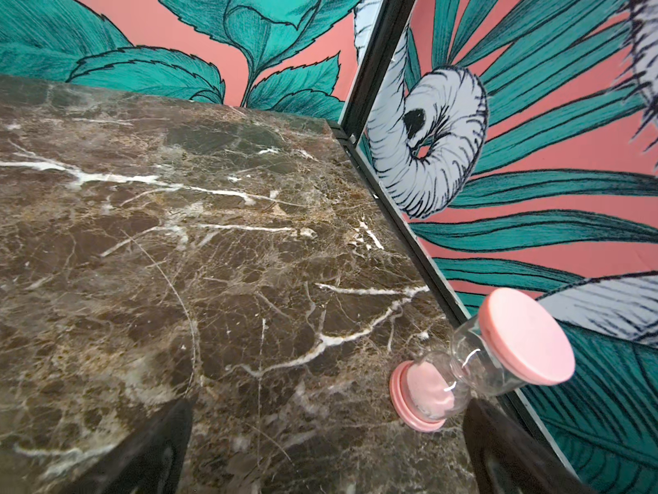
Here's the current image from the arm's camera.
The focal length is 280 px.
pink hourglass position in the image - (485,363)
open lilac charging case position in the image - Can't see any open lilac charging case
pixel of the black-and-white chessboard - Not found
